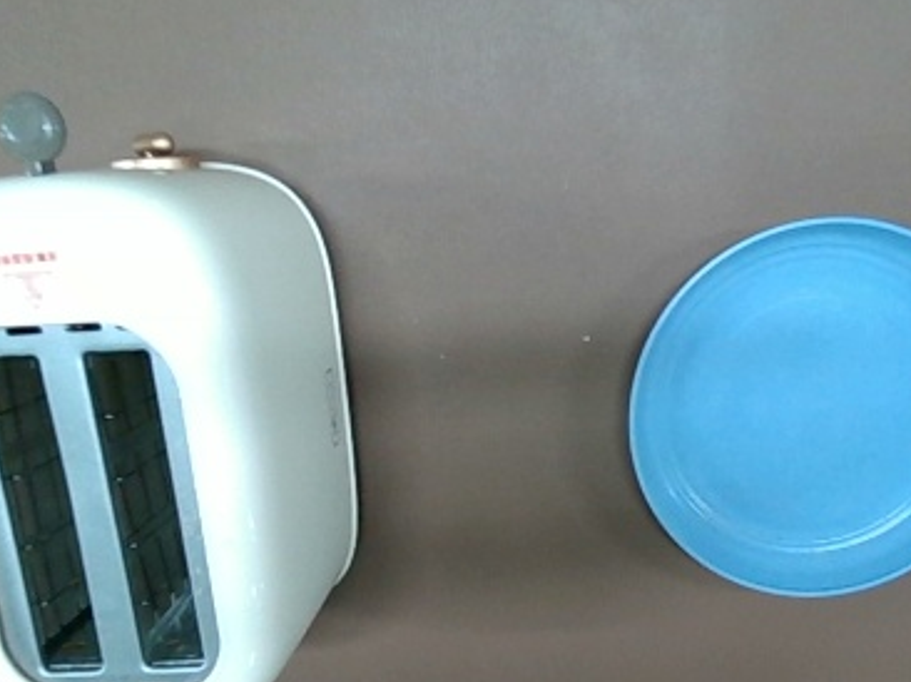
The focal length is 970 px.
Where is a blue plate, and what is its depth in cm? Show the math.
Pixel: (825, 404)
Endpoints: (825, 220), (825, 593)
Apparent size = 593 - 220 = 373 px
True size ≈ 19.7 cm
Depth = focal length × true size / apparent size = 970 × 19.7 / 373 = 51.2 cm
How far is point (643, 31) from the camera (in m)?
0.459
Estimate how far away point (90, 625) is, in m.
0.412
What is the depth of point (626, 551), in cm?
53.9
